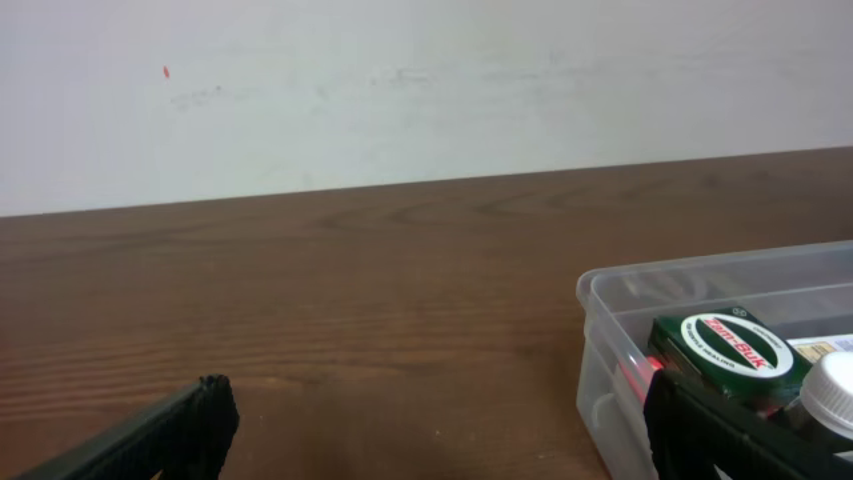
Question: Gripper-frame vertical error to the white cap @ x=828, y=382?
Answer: 47 millimeters down

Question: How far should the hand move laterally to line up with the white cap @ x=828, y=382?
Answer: 152 millimeters to the right

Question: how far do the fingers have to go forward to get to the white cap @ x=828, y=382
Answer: about 52 millimeters

